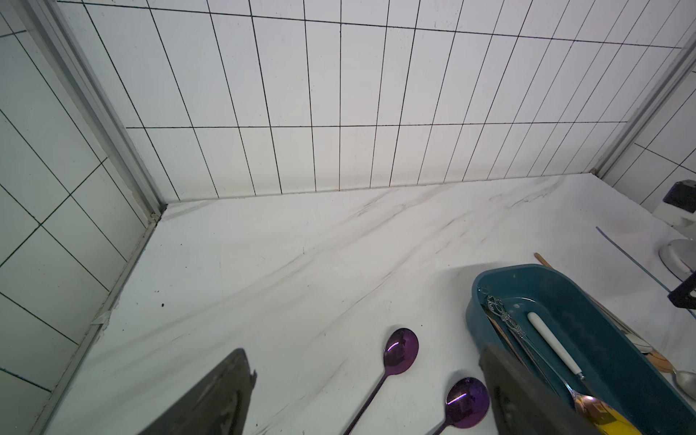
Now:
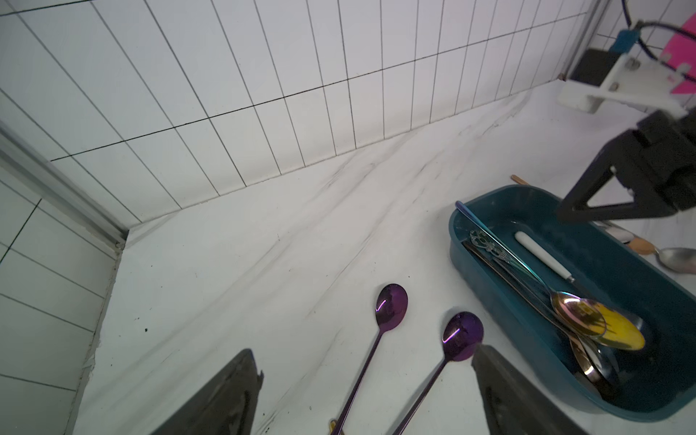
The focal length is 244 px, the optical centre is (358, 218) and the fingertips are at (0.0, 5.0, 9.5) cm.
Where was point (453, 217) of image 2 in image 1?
[479, 278]
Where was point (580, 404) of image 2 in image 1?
out of view
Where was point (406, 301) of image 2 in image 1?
[416, 349]
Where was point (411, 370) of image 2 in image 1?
[410, 423]
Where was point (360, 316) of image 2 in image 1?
[368, 351]
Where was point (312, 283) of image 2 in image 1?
[327, 304]
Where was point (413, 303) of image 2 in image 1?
[422, 354]
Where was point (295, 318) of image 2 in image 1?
[305, 335]
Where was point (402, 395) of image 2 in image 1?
out of view
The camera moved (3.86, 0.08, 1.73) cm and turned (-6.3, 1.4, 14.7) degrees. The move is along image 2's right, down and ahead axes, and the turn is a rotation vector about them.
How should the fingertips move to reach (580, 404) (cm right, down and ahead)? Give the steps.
Match in image 1: out of view, so can't triangulate
Estimated depth ≈ 21.8 cm
Right of the camera ≈ 19.9 cm
Down from the camera ≈ 15.7 cm
From the fingertips = (right, down, depth) - fingertips = (19.9, 15.7, 21.8) - (0.0, 5.0, 9.5) = (19.9, 10.7, 12.3) cm
Between the fingers? no
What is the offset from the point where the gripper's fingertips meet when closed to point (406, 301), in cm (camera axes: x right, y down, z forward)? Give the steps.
Match in image 1: (416, 349)
Lens distortion: small, but non-square pixels can throw off triangulation
Estimated depth ≈ 30.5 cm
Right of the camera ≈ 5.9 cm
Down from the camera ≈ 9.8 cm
From the fingertips = (right, down, depth) - fingertips = (5.9, 9.8, 30.5) - (0.0, 5.0, 9.5) = (5.9, 4.8, 21.0) cm
Between the fingers? no
